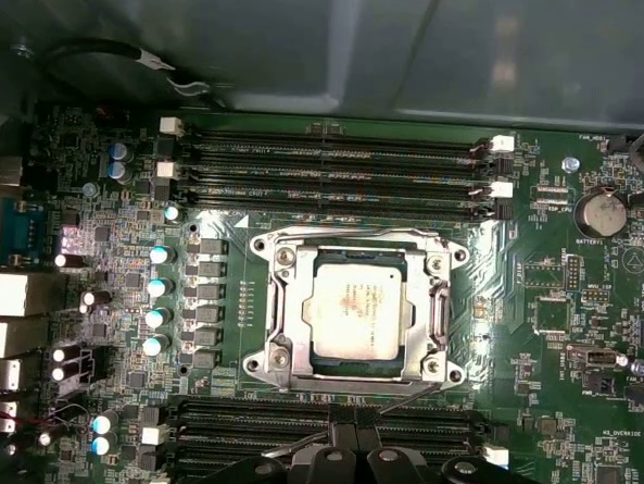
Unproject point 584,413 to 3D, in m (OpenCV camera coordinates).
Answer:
(0.123, 0.080, 0.199)

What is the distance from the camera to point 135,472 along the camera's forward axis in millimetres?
196

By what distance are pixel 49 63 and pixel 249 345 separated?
0.137m

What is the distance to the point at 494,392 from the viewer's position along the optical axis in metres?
0.199

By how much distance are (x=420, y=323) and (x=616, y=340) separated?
0.096 m

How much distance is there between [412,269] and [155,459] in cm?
13.7

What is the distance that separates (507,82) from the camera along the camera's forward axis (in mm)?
165

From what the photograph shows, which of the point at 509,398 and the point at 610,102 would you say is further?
the point at 509,398

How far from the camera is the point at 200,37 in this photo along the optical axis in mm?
149

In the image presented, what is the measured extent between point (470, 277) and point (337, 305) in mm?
65

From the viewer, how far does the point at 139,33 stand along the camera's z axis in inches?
5.80

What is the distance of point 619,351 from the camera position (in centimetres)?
20.1

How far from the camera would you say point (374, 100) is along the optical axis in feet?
0.615

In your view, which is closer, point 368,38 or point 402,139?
point 368,38

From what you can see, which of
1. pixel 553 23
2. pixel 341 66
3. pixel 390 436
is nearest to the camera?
pixel 553 23

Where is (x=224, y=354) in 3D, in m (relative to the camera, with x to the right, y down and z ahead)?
(-0.045, 0.052, 0.199)

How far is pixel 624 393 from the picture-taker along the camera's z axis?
0.200 metres

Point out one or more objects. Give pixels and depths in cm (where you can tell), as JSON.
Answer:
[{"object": "green motherboard", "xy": [559, 303], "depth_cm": 20.2}, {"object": "cpu cover", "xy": [442, 314], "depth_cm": 19.5}, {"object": "thin wire lever", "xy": [417, 396]}, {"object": "coin battery", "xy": [595, 212], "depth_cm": 19.8}]
